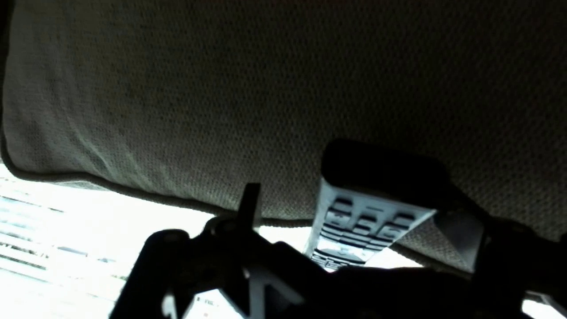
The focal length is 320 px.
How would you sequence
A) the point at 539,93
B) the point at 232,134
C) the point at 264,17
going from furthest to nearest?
the point at 232,134
the point at 264,17
the point at 539,93

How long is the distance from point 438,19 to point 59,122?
0.27 metres

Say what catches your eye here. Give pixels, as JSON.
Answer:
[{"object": "remote control", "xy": [363, 222]}]

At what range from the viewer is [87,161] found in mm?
273

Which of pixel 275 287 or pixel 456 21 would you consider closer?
pixel 275 287

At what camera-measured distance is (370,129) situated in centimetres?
17.0

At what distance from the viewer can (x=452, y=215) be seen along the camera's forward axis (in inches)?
5.67

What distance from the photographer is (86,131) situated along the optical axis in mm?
243

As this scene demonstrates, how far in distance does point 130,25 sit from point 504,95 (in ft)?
0.69

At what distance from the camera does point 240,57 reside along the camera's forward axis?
181 millimetres

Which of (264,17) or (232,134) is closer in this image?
(264,17)

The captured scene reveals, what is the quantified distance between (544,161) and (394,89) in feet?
0.24

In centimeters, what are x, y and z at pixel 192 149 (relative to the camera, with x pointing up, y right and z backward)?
(0.8, -6.1, -21.2)

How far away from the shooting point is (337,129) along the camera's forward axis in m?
0.17

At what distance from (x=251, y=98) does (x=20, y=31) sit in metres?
0.20

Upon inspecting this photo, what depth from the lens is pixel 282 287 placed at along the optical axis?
3.26 inches

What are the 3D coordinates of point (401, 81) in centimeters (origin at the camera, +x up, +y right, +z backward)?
(3.9, 5.7, -15.9)

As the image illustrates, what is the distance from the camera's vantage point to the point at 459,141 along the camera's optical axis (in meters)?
0.16
